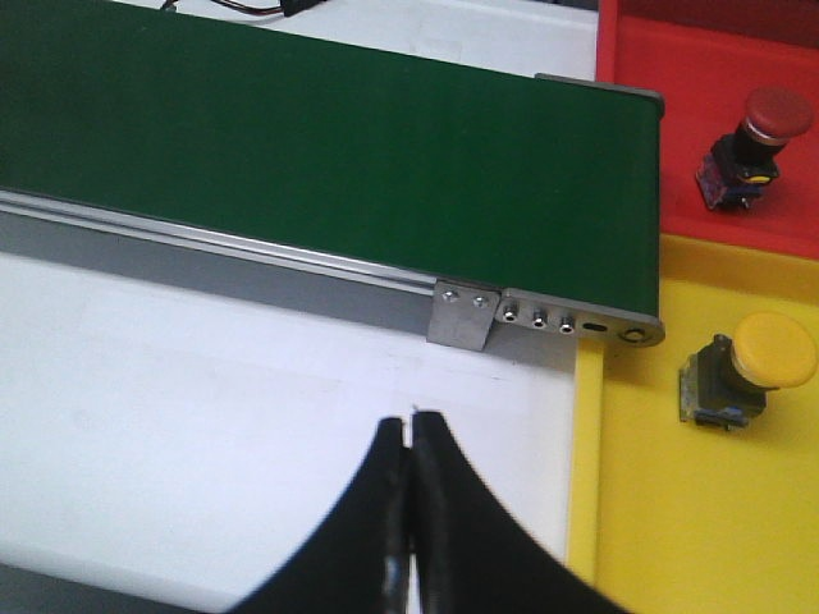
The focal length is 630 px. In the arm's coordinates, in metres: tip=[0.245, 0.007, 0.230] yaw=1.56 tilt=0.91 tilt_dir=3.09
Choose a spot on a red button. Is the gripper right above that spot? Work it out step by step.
Red button: at (777, 111)
Going straight down, the gripper lands at: (397, 599)
Offset right in the image ≈ 0.218 m
Offset up in the image ≈ 0.245 m
Image right, in the arm's axes = (cos(yaw), sin(yaw)) = (cos(1.56), sin(1.56)) = (0.011, 1.000)
Image up, in the arm's axes = (-sin(yaw), cos(yaw)) = (-1.000, 0.011)
Move = offset right × image right + offset up × image up = 0.218 × (0.011, 1.000) + 0.245 × (-1.000, 0.011) = (-0.243, 0.221) m
Goal = tip + move = (0.245, 0.007) + (-0.243, 0.221) = (0.002, 0.228) m
Distance to move = √((-0.243)² + 0.221²) = 0.328 m
Lined up (within 0.02 m)? 0.328 ≥ 0.02, so no
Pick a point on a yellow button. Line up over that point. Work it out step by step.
Yellow button: at (774, 351)
Going straight down, the gripper lands at: (397, 599)
Offset right in the image ≈ 0.173 m
Offset up in the image ≈ 0.096 m
Image right, in the arm's axes = (cos(yaw), sin(yaw)) = (cos(1.56), sin(1.56)) = (0.011, 1.000)
Image up, in the arm's axes = (-sin(yaw), cos(yaw)) = (-1.000, 0.011)
Move = offset right × image right + offset up × image up = 0.173 × (0.011, 1.000) + 0.096 × (-1.000, 0.011) = (-0.094, 0.174) m
Goal = tip + move = (0.245, 0.007) + (-0.094, 0.174) = (0.151, 0.181) m
Distance to move = √((-0.094)² + 0.174²) = 0.198 m
Lined up already (within 0.02 m)? 0.198 ≥ 0.02, so no
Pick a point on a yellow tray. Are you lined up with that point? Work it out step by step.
Yellow tray: at (704, 514)
Going straight down, the gripper lands at: (397, 599)
Offset right in the image ≈ 0.159 m
Offset up in the image ≈ 0.039 m
Image right, in the arm's axes = (cos(yaw), sin(yaw)) = (cos(1.56), sin(1.56)) = (0.011, 1.000)
Image up, in the arm's axes = (-sin(yaw), cos(yaw)) = (-1.000, 0.011)
Move = offset right × image right + offset up × image up = 0.159 × (0.011, 1.000) + 0.039 × (-1.000, 0.011) = (-0.037, 0.159) m
Goal = tip + move = (0.245, 0.007) + (-0.037, 0.159) = (0.208, 0.166) m
Distance to move = √((-0.037)² + 0.159²) = 0.163 m
Lined up (within 0.02 m)? 0.163 ≥ 0.02, so no
